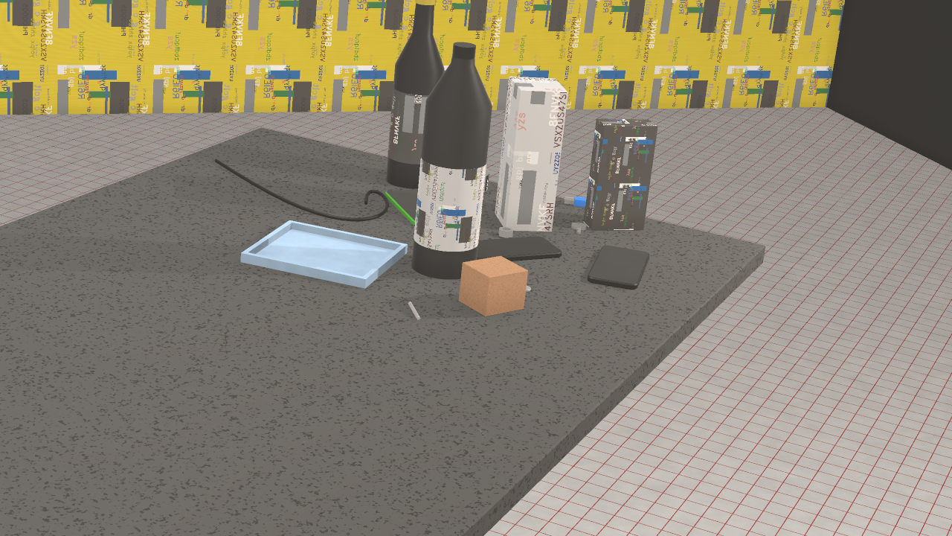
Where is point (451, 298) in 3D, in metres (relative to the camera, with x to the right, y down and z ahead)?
(-0.033, 0.039, 2.181)

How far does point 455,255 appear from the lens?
223.4cm

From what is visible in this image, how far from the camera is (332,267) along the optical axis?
223.6cm

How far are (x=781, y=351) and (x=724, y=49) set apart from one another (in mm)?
2449

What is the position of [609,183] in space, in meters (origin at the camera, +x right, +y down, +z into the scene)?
(0.198, -0.125, 2.474)

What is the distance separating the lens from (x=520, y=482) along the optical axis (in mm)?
1726

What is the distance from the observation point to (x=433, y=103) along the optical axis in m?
2.178

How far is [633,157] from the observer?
2.469 meters

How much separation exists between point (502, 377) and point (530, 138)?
1.807 feet

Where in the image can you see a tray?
(325,254)

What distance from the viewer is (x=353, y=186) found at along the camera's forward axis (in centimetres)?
258.3

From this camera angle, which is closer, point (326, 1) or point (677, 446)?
point (677, 446)

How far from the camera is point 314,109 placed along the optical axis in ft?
19.365

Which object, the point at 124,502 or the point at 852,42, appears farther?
the point at 852,42

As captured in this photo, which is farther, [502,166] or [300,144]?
[300,144]

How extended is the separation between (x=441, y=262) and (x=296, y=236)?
232mm

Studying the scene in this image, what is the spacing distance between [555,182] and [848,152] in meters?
3.864

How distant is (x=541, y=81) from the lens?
243.9 cm
